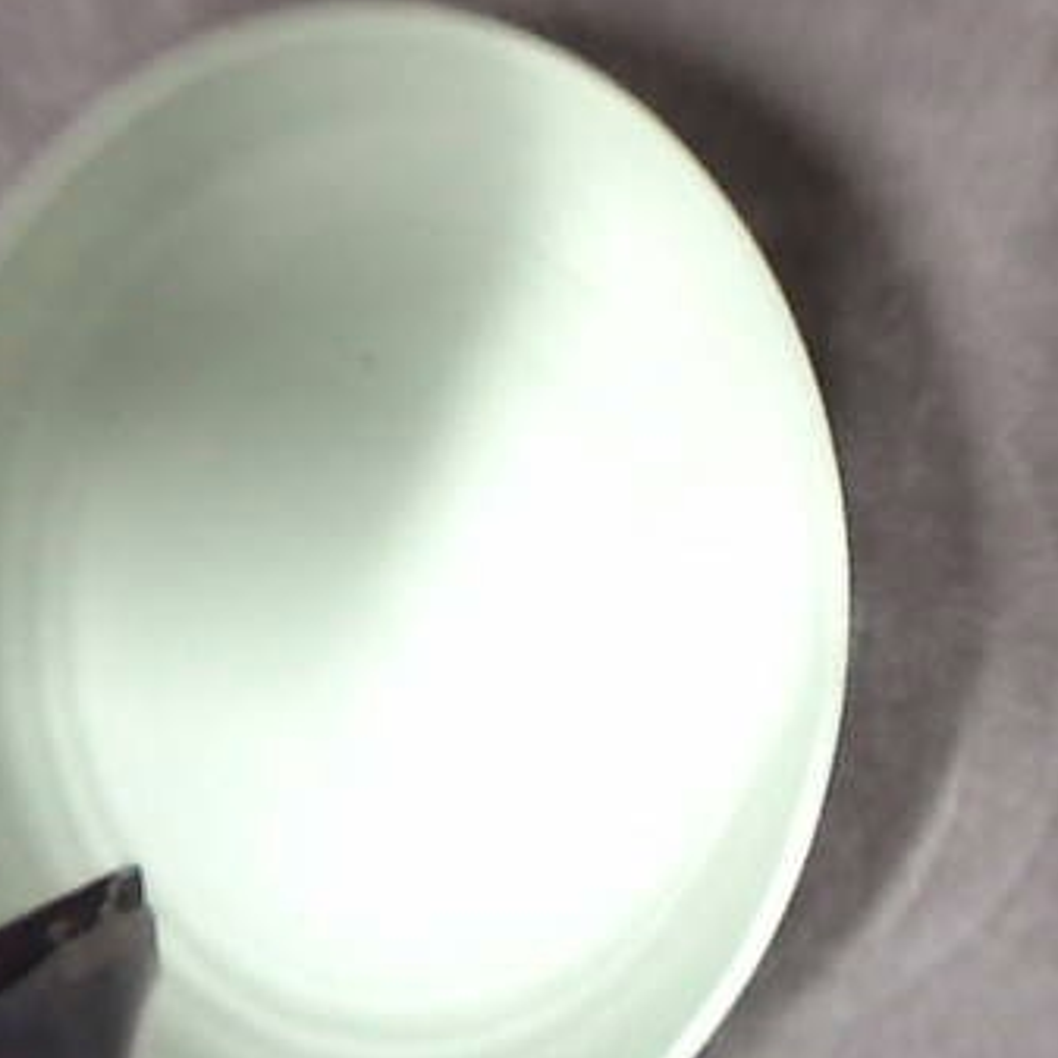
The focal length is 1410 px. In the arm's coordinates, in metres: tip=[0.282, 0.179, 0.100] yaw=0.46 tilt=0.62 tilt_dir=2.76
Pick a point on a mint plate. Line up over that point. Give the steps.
Mint plate: at (384, 579)
Where the gripper would land: (906, 848)
Gap right in the picture ≈ -0.092 m
Gap up in the picture ≈ 0.044 m
Picture right, in the arm's axes = (cos(yaw), sin(yaw)) = (cos(0.46), sin(0.46)) = (0.896, 0.444)
Picture up, in the arm's axes = (-sin(yaw), cos(yaw)) = (-0.444, 0.896)
Move = gap right × picture right + gap up × picture up = -0.092 × (0.896, 0.444) + 0.044 × (-0.444, 0.896) = (-0.102, -0.001) m
Target = tip + move = (0.282, 0.179) + (-0.102, -0.001) = (0.180, 0.178) m
Distance to move = √((-0.102)² + (-0.001)²) = 0.102 m
Lined up before moving (within 0.02 m)? 0.102 ≥ 0.02, so no
